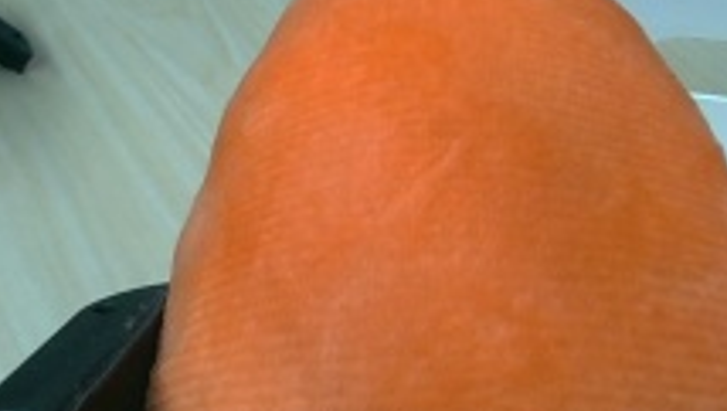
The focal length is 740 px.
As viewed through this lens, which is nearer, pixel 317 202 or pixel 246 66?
pixel 317 202

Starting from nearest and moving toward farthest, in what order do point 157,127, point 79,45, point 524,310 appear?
point 524,310, point 157,127, point 79,45

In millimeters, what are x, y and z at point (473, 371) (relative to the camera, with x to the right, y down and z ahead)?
(9, 14, 59)

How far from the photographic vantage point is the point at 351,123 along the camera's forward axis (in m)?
0.069

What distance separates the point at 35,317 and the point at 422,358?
0.965ft

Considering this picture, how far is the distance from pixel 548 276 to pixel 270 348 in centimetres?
2.5

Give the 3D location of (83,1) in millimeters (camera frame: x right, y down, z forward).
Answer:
(-156, -113, 425)

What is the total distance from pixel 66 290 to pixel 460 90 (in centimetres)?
29.1

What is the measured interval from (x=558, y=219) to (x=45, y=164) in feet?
1.123

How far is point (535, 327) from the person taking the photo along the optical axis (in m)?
0.061

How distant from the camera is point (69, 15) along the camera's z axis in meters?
0.420

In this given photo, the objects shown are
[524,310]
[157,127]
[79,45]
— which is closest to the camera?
[524,310]

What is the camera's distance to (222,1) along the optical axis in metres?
0.422

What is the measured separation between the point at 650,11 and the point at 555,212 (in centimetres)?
19.2

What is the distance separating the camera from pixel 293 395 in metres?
0.063

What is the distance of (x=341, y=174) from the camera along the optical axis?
0.068 metres

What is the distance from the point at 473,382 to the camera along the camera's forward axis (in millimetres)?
59

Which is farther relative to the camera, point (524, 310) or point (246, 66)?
point (246, 66)

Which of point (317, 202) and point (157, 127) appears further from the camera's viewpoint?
point (157, 127)

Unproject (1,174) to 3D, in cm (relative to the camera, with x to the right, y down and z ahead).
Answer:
(-17.3, -1.4, 35.9)

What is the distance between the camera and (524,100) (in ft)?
0.228

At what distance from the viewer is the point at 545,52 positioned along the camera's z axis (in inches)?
2.87

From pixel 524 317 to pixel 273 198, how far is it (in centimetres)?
2.6
